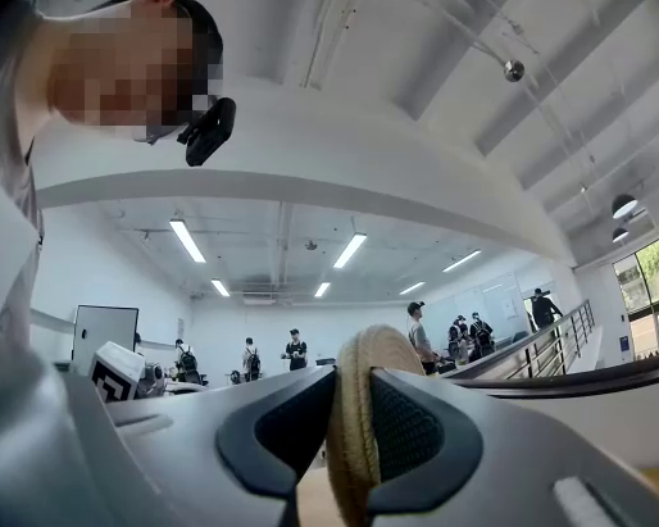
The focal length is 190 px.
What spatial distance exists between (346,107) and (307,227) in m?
2.42

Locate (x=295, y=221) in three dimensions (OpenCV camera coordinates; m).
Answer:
(-0.638, -0.789, 3.603)

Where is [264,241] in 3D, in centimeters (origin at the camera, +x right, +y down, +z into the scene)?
(-133.5, -45.3, 395.9)

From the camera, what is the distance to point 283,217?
10.951 feet

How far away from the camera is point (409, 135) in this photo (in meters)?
1.74

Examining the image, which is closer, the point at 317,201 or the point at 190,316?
the point at 317,201

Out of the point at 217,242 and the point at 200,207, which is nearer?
the point at 200,207

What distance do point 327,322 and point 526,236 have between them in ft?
17.68

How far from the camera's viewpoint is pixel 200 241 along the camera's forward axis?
3.65m

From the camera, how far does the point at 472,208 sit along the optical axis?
4.996 feet

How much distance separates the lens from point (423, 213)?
1.38 metres

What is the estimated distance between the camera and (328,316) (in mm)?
5993

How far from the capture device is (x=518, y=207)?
2175mm

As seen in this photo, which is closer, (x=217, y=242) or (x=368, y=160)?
(x=368, y=160)

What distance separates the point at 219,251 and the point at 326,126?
3715 millimetres

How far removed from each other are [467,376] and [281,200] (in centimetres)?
165.3

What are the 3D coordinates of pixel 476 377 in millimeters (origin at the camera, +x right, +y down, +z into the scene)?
(981, 776, 960)

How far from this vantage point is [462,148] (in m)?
2.22

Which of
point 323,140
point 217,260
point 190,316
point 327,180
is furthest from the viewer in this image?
point 190,316

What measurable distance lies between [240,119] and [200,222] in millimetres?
2647

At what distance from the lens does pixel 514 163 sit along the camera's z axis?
2.46 metres

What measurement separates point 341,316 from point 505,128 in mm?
6046

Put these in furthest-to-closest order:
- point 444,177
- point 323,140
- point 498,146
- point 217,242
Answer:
point 217,242 > point 498,146 > point 444,177 > point 323,140
